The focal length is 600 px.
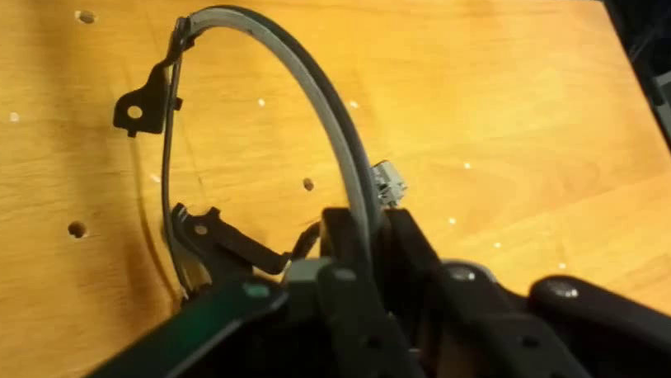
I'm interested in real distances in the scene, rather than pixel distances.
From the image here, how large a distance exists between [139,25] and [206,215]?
0.131m

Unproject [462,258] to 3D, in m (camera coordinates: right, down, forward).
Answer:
(0.094, 0.053, 0.470)

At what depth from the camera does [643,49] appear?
2500mm

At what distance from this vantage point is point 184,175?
0.359 meters

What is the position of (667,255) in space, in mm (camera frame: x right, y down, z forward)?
(324, 66, 637)

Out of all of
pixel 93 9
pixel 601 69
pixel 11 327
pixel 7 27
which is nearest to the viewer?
pixel 11 327

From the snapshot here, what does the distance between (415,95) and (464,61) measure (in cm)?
8.3

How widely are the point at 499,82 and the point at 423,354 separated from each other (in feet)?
1.575

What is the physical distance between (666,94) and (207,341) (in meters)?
2.551

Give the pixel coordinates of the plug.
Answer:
(388, 184)

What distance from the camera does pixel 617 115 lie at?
2.237 ft

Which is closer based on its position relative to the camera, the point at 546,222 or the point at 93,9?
the point at 93,9

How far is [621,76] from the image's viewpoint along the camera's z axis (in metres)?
0.717

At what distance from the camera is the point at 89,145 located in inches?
13.01

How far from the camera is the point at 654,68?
2.453 m

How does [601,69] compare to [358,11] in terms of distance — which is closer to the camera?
[358,11]

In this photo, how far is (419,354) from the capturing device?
0.136m

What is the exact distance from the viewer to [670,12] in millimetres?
2445

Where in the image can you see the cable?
[333,113]
